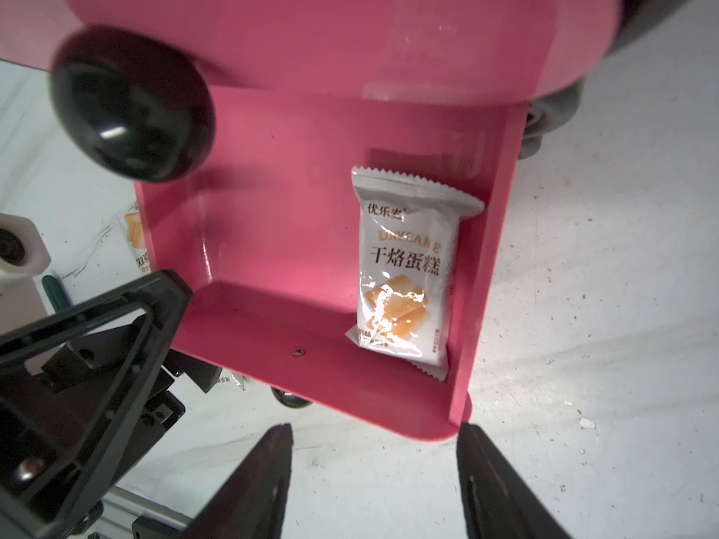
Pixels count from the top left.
[INFO] pixel 398,443 distance to camera: 23.6cm
[INFO] depth at pixel 358,441: 25.0cm
[INFO] pixel 319,232 distance from lens: 16.9cm
[INFO] est. distance pixel 358,441 to pixel 319,232: 17.3cm
